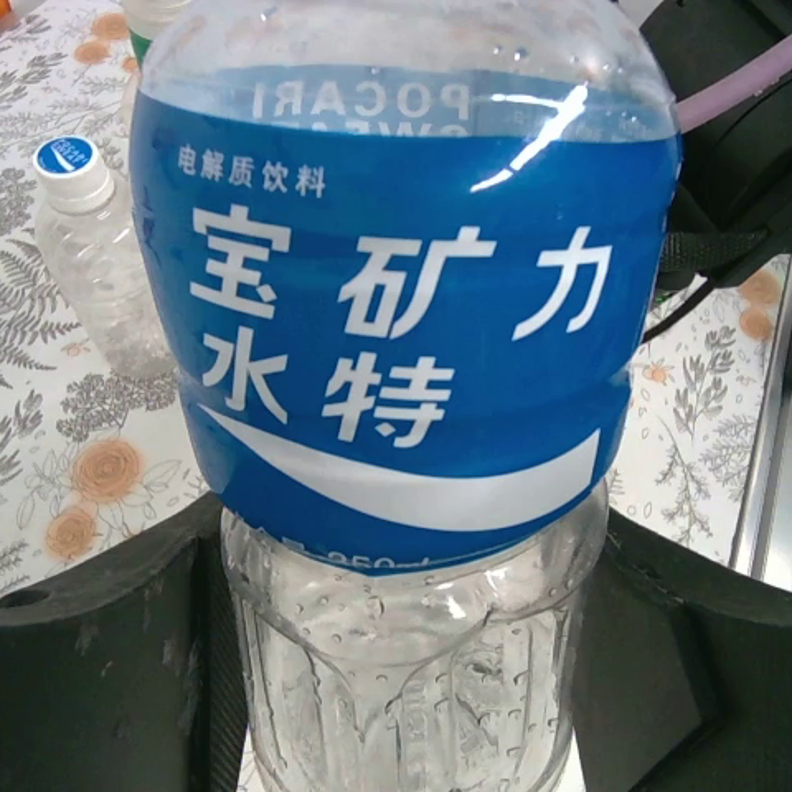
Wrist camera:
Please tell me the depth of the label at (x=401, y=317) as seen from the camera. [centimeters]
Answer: 5.9 centimeters
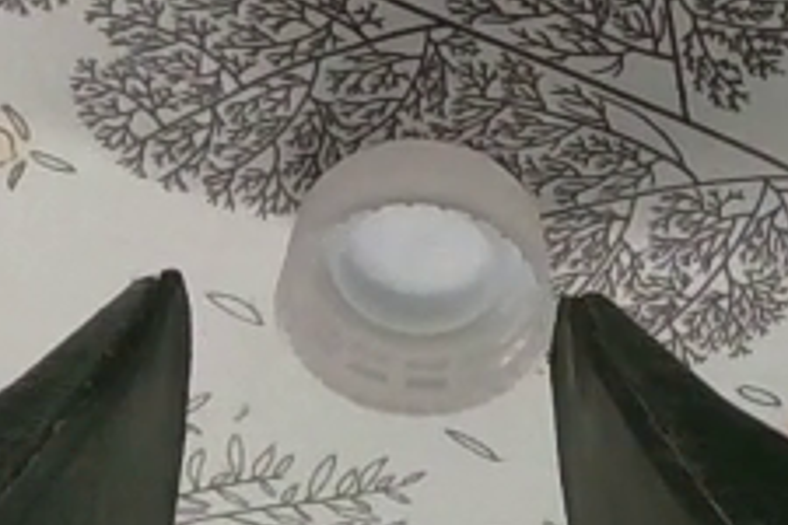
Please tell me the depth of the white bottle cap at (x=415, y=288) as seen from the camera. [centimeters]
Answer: 15.1 centimeters
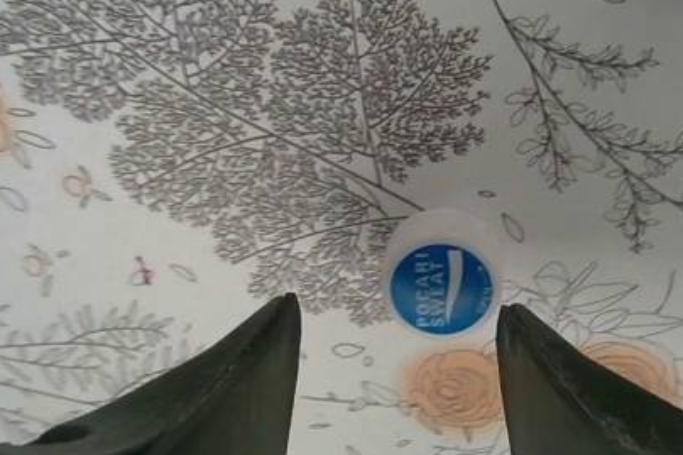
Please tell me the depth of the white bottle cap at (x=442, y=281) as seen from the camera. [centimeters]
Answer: 15.3 centimeters
